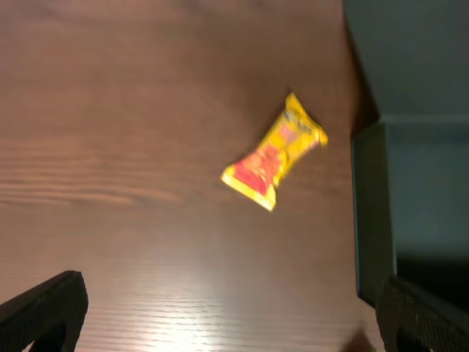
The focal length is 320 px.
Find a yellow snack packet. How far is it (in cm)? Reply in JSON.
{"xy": [256, 174], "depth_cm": 34.3}
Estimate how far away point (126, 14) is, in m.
0.392
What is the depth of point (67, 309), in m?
0.087
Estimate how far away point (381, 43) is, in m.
0.383
